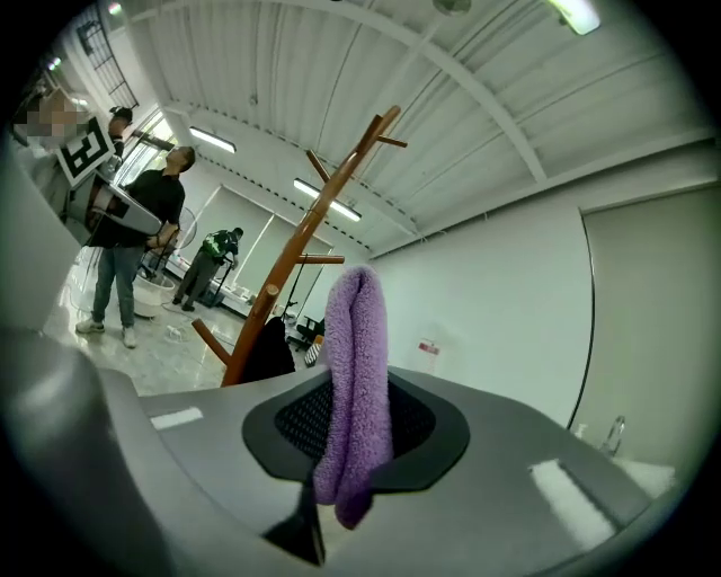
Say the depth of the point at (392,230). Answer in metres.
Somewhere near 3.064 m.
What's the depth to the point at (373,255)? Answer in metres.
Maybe 4.050 m.
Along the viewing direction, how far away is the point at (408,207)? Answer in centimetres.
I'd estimate 234.1 cm.
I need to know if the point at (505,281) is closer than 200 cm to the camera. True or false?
true
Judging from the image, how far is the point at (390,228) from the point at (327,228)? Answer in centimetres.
~167.9 cm
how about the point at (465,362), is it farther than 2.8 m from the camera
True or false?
false
